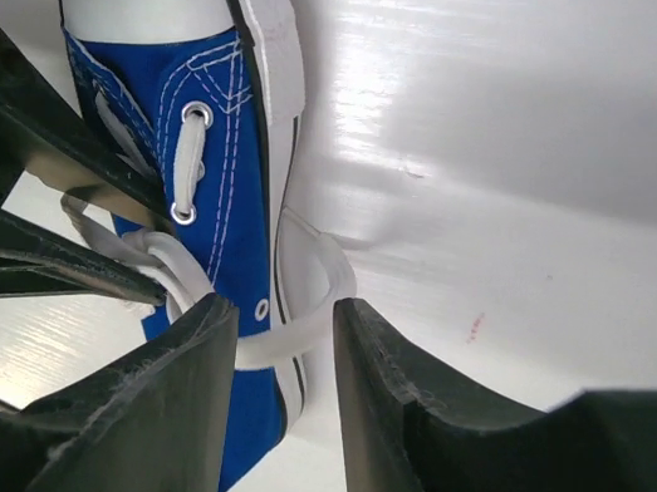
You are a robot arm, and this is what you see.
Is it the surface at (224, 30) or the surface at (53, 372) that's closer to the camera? The surface at (224, 30).
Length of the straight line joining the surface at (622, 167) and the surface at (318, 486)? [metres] 0.232 m.
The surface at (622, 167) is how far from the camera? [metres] 0.167 m.
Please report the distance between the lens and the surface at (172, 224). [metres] 0.181 m.
